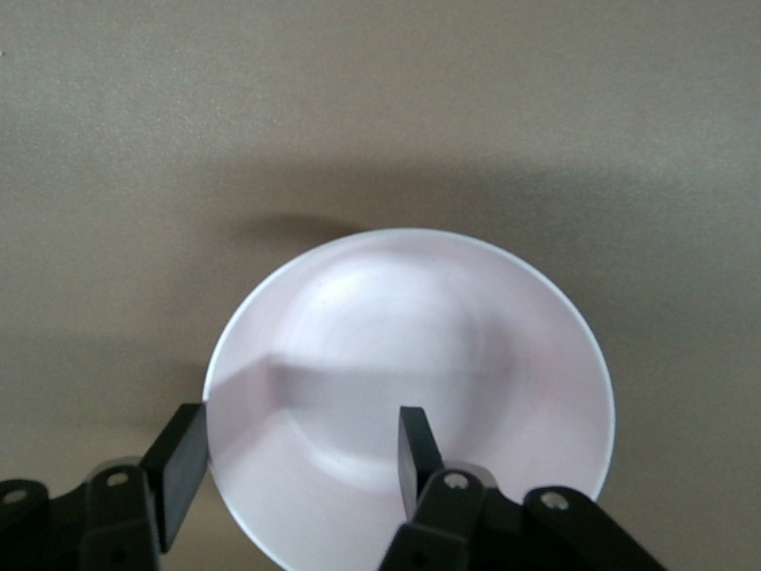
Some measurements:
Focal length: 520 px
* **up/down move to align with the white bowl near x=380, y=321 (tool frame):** up: 36 mm
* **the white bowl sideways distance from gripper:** right: 26 mm
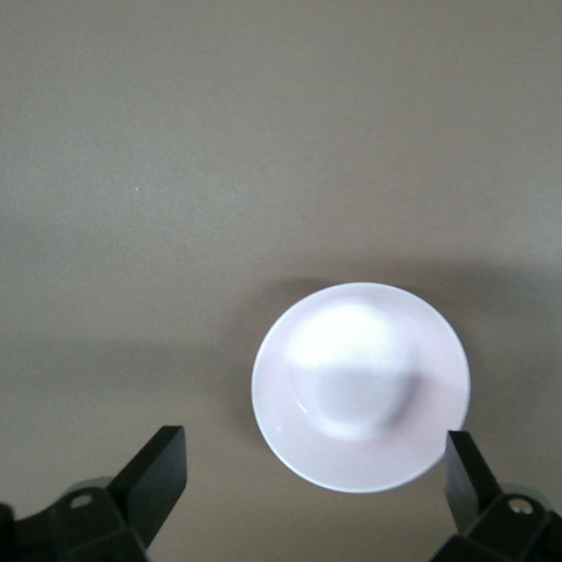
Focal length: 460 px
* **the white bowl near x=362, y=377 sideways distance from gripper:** right: 21 mm
